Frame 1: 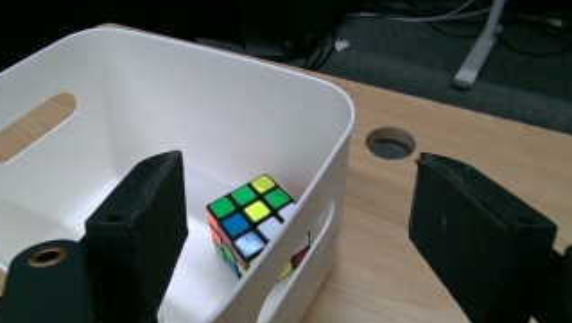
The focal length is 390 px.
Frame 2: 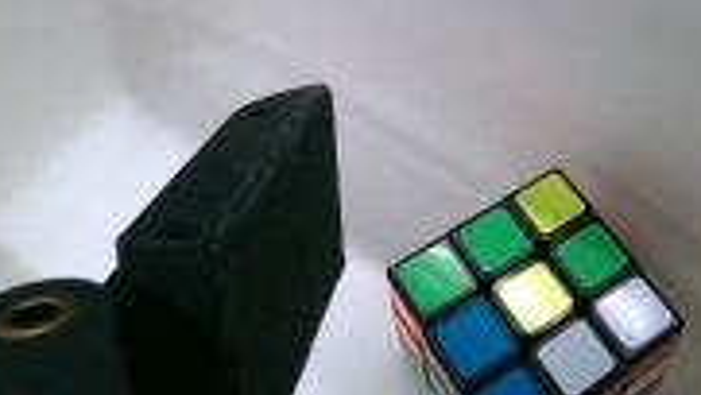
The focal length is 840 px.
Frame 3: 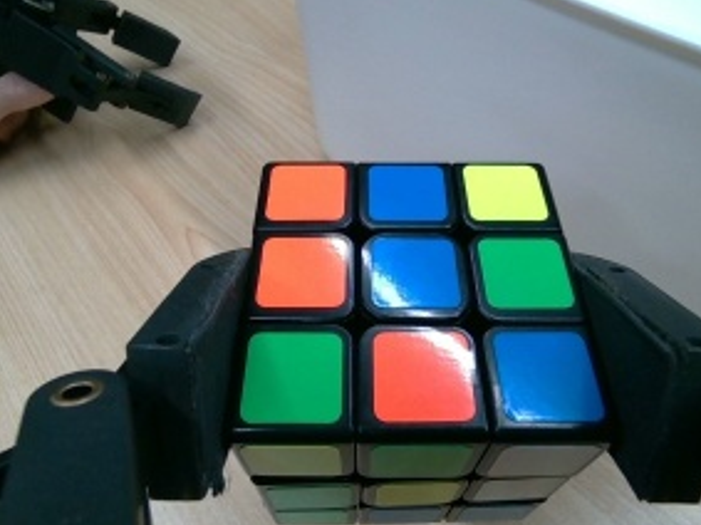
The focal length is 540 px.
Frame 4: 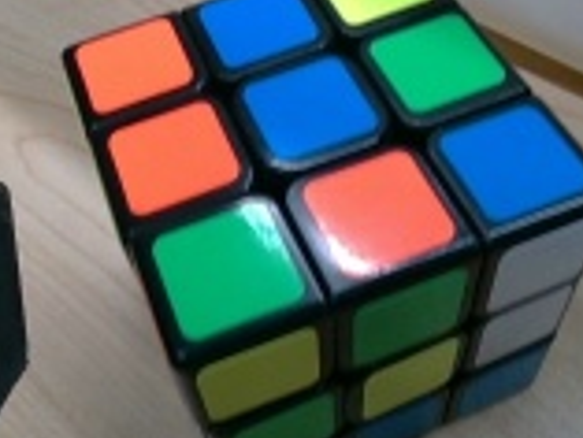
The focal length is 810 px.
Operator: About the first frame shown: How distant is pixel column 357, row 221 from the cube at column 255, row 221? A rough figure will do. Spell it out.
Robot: Eleven centimetres.
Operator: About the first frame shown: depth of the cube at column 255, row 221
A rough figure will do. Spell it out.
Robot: Twenty-seven centimetres.
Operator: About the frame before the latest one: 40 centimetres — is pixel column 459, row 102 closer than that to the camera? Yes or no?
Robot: Yes.
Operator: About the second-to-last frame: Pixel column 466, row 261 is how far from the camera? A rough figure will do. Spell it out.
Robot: Ten centimetres.
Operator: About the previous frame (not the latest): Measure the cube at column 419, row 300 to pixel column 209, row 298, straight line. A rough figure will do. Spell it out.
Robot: Three centimetres.
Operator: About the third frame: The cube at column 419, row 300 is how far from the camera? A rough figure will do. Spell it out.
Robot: Nine centimetres.
